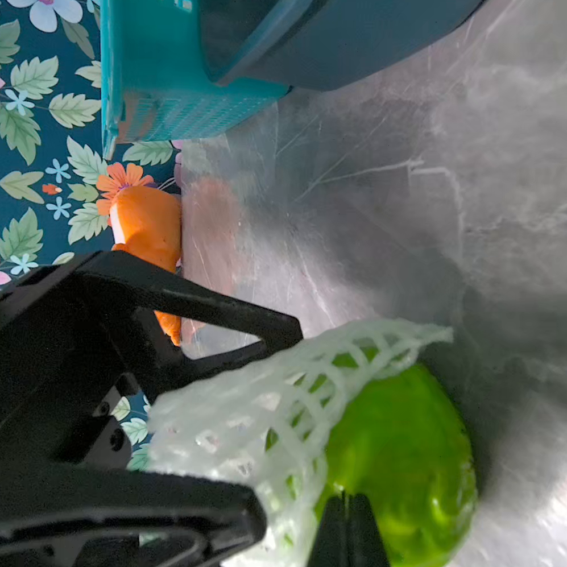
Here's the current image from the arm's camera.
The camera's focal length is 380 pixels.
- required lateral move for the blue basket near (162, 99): left
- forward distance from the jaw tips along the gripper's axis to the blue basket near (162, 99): 183 mm
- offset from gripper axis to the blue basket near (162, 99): 104 mm to the left; 85 mm up
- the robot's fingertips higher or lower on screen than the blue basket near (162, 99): lower
